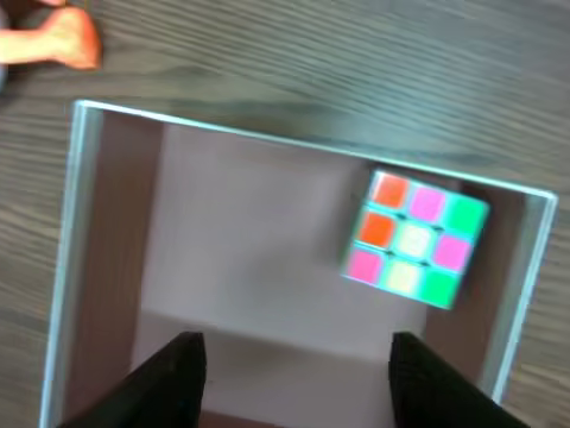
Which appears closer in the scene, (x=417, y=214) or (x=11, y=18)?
(x=417, y=214)

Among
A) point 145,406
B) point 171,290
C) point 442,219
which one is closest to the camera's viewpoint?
point 145,406

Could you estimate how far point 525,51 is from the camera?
0.740 feet

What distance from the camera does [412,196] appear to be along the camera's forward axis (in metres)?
0.18

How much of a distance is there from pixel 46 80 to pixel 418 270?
251mm

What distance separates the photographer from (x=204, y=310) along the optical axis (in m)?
0.26

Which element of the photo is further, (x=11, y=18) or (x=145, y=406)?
(x=11, y=18)

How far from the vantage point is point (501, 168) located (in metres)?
0.23

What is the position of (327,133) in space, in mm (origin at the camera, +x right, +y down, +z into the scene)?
(26, -50, 239)

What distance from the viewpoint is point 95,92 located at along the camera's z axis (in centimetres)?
24.4

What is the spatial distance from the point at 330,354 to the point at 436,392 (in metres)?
0.20

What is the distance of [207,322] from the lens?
259 millimetres

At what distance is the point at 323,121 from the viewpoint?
238 millimetres

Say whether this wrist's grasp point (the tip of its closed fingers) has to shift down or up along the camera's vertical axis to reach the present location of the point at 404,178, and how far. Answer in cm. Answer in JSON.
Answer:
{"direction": "up", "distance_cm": 5.1}

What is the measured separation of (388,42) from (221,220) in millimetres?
150

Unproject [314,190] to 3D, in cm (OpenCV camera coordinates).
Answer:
(1.8, -1.4, 24.1)

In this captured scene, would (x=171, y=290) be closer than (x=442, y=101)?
No

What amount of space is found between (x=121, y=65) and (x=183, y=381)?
0.22 m

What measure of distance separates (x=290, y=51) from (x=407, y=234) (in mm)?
131

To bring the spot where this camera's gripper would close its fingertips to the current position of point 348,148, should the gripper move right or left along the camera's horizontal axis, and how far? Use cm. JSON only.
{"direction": "right", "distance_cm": 3.9}

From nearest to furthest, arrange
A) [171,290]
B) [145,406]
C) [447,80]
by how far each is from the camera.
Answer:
[145,406] < [447,80] < [171,290]

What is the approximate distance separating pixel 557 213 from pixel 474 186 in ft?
0.20

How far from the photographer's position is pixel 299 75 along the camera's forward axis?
0.23 m

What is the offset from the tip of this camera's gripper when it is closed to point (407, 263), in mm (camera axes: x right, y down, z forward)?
(60, -10, 94)

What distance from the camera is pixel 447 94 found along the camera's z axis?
0.23 m

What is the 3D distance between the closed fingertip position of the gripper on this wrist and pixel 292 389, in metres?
0.19

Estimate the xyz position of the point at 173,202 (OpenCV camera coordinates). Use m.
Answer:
(-0.072, -0.007, 0.250)
